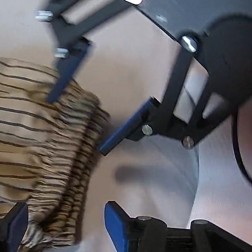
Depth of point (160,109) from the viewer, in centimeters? 14.4cm
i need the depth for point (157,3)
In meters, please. 0.116m
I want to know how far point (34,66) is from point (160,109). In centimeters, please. 15.5cm
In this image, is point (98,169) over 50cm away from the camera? no
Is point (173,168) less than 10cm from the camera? no
